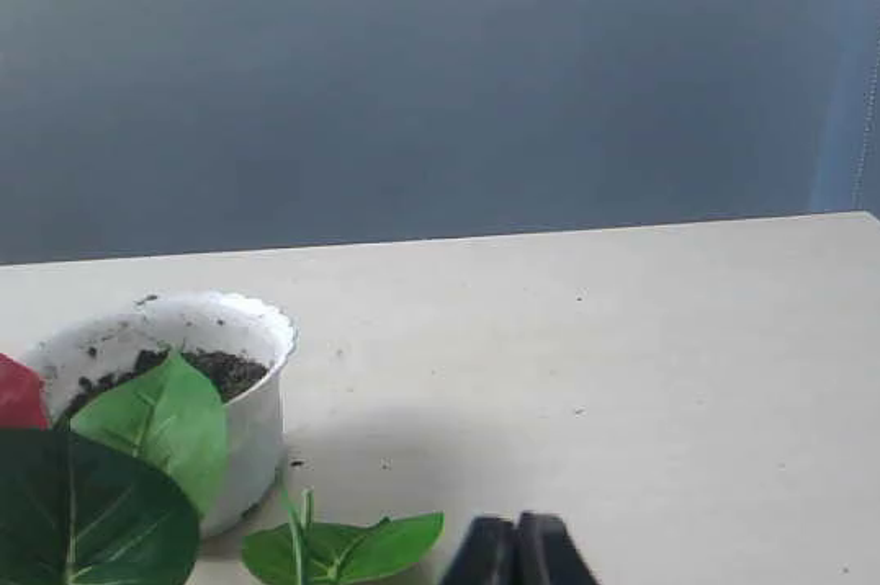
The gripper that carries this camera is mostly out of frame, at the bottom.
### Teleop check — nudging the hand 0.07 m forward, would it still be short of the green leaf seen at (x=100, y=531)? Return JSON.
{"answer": true}

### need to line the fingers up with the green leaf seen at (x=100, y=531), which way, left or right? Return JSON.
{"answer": "left"}

